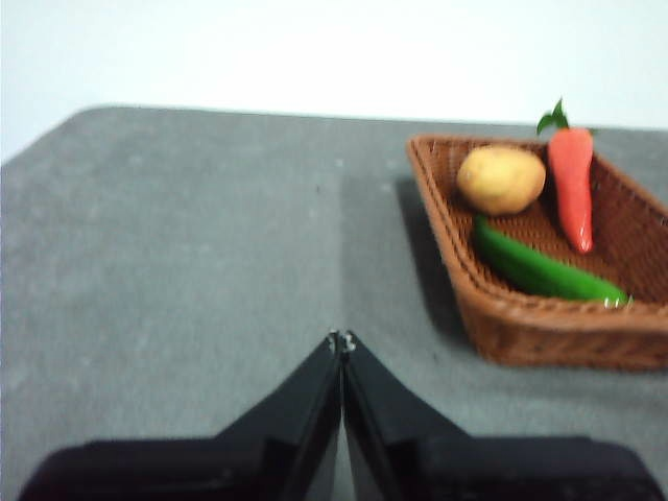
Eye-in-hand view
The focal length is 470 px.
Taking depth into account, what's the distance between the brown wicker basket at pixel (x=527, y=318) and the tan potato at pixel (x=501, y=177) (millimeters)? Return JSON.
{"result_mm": 205}
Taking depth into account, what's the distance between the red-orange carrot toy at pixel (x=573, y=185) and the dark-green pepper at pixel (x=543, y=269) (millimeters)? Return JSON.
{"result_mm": 141}
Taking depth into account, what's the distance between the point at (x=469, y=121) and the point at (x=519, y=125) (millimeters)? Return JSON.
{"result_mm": 79}
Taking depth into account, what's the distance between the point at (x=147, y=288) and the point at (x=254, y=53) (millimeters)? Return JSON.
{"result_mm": 477}
